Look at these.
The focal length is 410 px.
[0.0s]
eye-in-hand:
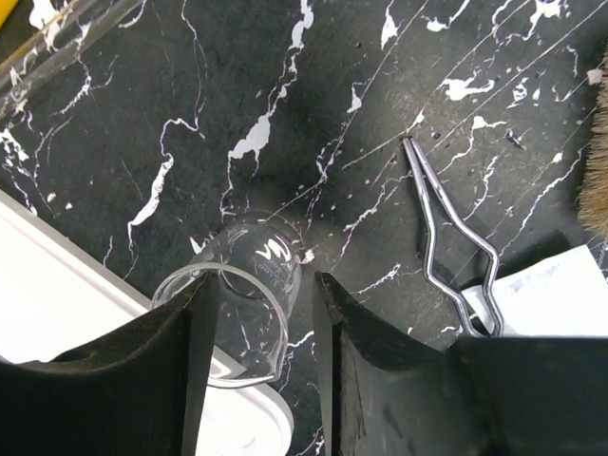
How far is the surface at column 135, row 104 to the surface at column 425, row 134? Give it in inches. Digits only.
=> 5.8
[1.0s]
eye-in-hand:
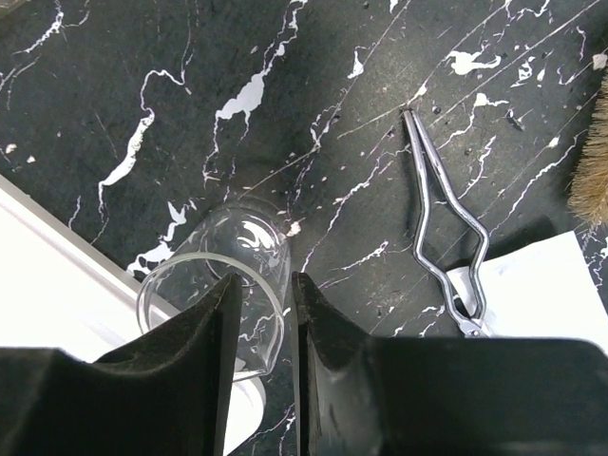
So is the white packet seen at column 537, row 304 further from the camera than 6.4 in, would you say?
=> yes
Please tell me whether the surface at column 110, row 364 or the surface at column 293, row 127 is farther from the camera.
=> surface at column 293, row 127
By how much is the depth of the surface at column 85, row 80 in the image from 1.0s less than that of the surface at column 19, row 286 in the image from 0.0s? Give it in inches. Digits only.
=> 1.8
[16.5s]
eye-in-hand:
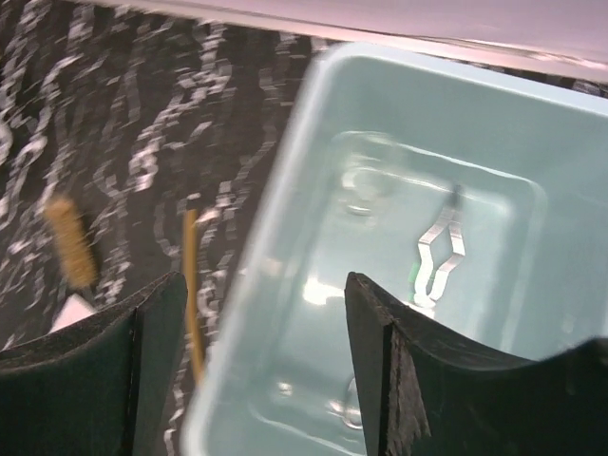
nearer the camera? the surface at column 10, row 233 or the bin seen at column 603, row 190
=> bin seen at column 603, row 190
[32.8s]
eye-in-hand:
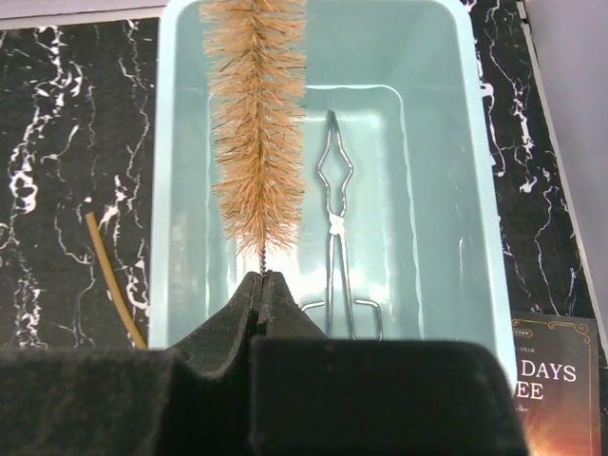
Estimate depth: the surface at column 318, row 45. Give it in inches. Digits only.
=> 13.2
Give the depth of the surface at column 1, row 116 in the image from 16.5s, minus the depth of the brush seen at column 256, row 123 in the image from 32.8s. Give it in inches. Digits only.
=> 12.5
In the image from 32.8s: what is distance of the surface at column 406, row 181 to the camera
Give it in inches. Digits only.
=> 15.2
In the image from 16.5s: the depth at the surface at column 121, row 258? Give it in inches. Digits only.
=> 15.8
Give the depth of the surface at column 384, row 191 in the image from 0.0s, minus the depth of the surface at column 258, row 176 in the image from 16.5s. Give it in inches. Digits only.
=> -7.9
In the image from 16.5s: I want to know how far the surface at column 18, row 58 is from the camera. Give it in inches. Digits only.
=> 17.7
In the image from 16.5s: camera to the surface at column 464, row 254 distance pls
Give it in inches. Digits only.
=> 14.9
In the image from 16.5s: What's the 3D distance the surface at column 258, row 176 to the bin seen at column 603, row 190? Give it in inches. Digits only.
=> 10.9
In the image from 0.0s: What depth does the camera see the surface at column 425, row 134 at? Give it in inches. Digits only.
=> 7.8
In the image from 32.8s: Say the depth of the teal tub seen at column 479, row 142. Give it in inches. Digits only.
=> 10.8
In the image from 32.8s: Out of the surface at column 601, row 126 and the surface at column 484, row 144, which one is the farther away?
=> surface at column 601, row 126
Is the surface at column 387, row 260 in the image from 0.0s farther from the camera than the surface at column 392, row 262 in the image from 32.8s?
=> no
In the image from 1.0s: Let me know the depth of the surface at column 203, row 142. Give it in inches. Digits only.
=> 7.9
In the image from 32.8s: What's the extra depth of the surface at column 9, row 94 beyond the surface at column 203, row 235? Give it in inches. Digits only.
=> 2.7
